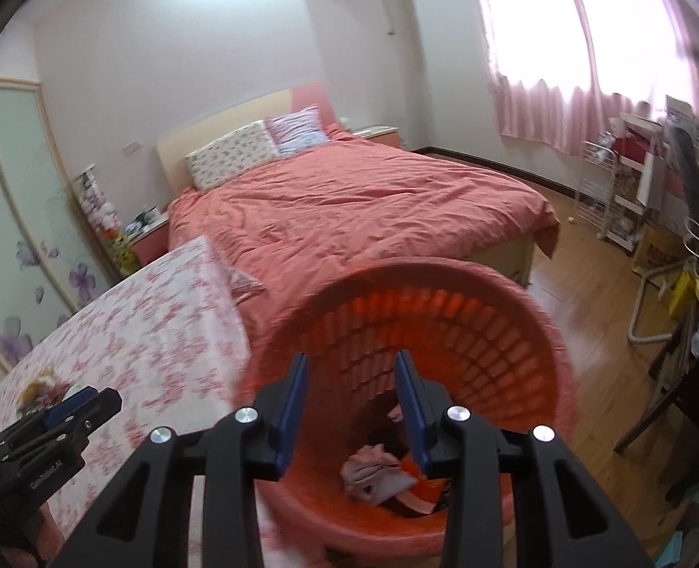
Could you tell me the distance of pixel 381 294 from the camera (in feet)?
1.074

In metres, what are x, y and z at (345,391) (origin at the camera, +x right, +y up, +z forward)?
(-0.005, -0.147, 0.379)

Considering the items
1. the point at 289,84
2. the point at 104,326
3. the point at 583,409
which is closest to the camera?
the point at 104,326

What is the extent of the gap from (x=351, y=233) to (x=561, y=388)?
75.0 cm

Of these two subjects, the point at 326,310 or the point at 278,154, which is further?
the point at 278,154

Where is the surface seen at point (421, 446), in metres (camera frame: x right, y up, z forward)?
(0.020, -0.045, 0.070)

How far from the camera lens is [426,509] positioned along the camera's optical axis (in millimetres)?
276

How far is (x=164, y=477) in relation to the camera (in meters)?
0.049

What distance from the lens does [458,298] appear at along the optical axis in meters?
0.299

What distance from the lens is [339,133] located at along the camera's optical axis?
2180mm

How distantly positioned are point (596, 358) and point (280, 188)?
169.6 centimetres

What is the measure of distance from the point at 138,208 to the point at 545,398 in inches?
107.82

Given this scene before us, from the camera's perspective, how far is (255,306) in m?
0.684

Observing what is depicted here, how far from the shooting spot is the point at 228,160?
1.904 meters

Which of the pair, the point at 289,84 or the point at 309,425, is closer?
the point at 309,425

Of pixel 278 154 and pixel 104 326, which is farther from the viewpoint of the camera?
pixel 278 154

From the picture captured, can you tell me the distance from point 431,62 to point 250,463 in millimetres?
3256

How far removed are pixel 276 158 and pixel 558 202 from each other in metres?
2.148

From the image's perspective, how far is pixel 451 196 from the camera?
3.079ft

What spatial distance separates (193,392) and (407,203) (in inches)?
34.64

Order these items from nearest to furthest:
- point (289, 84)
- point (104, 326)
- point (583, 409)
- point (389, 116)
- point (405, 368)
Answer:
point (405, 368) < point (104, 326) < point (583, 409) < point (289, 84) < point (389, 116)

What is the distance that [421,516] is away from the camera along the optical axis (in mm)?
271

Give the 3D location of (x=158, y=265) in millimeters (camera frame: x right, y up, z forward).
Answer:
(-355, 36, 459)
